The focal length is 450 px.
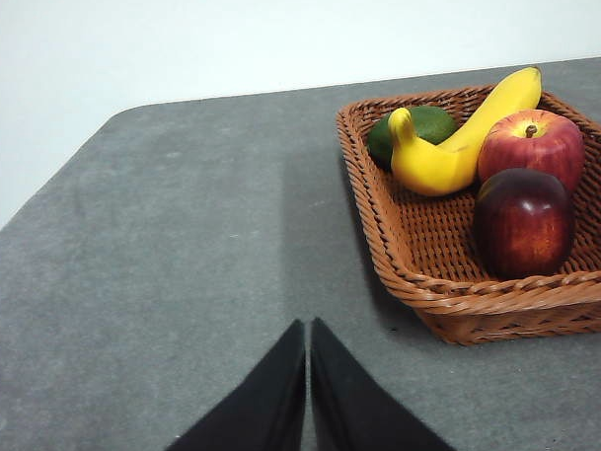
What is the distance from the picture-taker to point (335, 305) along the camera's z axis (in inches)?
11.59

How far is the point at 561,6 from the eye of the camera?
25.40 inches

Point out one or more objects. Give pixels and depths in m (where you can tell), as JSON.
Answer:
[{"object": "green fruit", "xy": [419, 125]}, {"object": "yellow banana", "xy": [459, 135], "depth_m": 0.370}, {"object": "wicker basket", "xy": [400, 239]}, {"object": "plum", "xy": [523, 223], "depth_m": 0.251}, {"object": "brighter red apple", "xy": [530, 146], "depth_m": 0.301}]

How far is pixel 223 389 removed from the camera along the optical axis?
0.249 m

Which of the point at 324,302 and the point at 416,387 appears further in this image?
the point at 324,302

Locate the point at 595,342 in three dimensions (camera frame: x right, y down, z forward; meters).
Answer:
(0.165, 0.066, 0.249)

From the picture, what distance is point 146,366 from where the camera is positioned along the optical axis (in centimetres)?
26.8

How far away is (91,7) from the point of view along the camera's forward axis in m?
0.628

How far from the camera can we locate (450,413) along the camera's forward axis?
22.3 centimetres

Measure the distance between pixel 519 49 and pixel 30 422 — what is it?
74.6cm

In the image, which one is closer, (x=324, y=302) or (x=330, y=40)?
(x=324, y=302)

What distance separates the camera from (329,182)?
1.435 ft

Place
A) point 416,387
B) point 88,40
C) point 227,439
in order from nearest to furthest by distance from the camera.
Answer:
point 227,439 → point 416,387 → point 88,40

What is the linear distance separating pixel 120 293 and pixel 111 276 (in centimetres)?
2.5

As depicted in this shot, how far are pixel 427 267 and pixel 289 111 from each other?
0.385 m

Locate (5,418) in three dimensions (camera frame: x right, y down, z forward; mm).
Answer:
(-161, 106, 248)

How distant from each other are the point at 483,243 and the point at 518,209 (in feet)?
0.096

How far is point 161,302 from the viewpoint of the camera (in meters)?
0.315
